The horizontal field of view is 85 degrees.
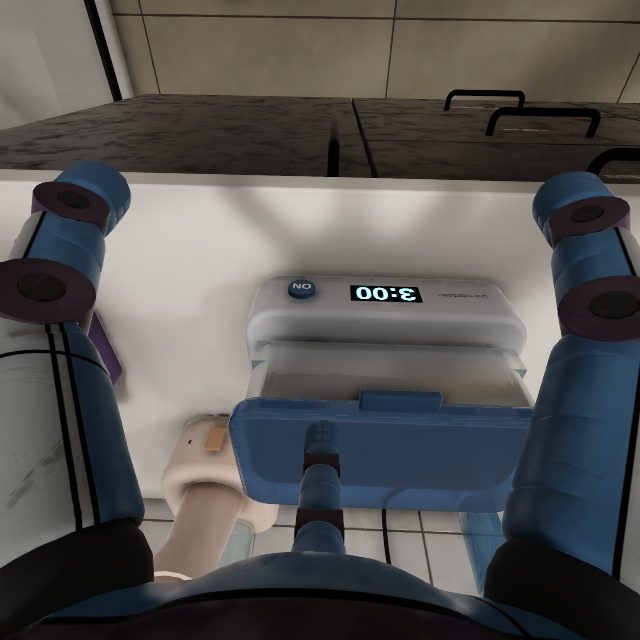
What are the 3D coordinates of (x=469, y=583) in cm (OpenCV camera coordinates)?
(19.0, 33.4, 44.4)

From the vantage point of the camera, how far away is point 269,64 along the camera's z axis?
882mm

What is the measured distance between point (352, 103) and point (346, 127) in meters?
0.354

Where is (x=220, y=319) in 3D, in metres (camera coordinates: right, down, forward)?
(-0.087, 0.000, 0.304)

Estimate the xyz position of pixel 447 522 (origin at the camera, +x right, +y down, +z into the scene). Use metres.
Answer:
(0.183, 0.290, 0.501)

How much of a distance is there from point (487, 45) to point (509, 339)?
94.6 centimetres

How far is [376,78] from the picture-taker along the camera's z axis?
892mm

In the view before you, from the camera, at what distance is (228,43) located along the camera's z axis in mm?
859

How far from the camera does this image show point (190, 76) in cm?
90.3

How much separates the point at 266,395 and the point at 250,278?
0.107 metres

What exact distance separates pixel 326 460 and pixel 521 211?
0.678ft

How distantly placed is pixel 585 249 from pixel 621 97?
1222 mm

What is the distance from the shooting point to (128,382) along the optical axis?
0.360m

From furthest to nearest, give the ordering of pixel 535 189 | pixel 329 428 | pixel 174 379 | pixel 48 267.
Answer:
1. pixel 174 379
2. pixel 535 189
3. pixel 329 428
4. pixel 48 267

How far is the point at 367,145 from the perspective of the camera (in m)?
0.438

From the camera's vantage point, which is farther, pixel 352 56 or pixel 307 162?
pixel 352 56

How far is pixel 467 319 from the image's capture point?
0.233m

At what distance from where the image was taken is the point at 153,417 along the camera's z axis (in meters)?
0.395

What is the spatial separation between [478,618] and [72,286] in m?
0.082

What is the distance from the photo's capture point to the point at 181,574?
24.8 centimetres

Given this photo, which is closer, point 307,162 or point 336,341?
point 336,341

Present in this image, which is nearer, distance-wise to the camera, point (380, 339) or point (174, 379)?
point (380, 339)

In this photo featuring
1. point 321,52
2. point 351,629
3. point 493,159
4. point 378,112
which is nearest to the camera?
point 351,629
